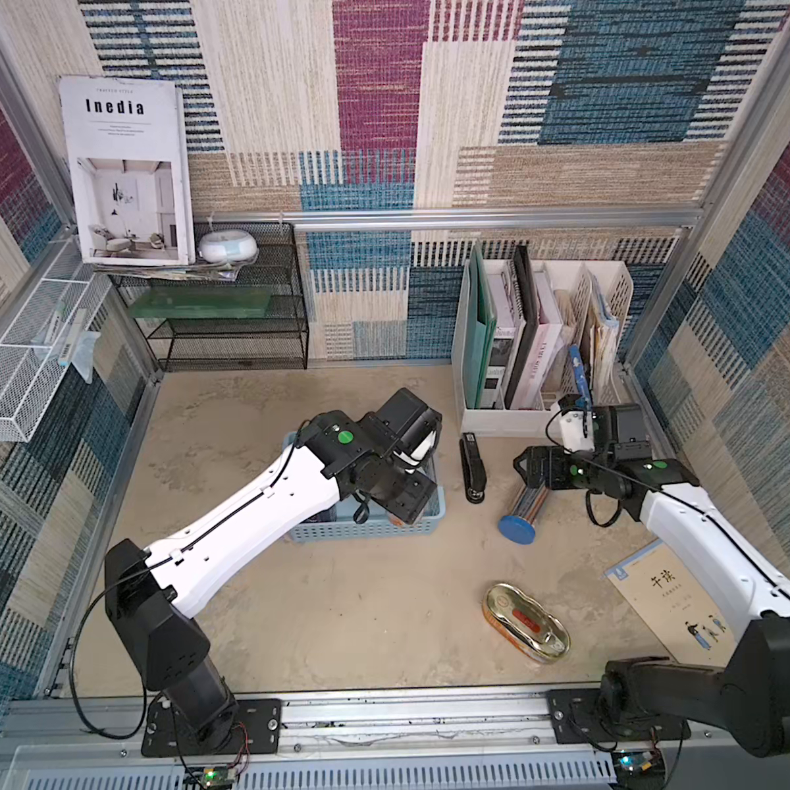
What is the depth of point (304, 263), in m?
1.060
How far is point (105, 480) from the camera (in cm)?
105.9
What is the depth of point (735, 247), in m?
0.906
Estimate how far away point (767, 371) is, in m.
0.836
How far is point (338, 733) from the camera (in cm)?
74.8
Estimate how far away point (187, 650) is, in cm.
44.5
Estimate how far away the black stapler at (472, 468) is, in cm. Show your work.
Real size ≈ 15.1 cm
Opposite edges: (467, 431), (477, 504)
Size in the image = √((477 − 467)² + (504 − 431)²) = 74 px
Focal length ≈ 500 px
Distance = focal length × real size / size in the image = 500 × 15.1 / 74 = 102.0 cm
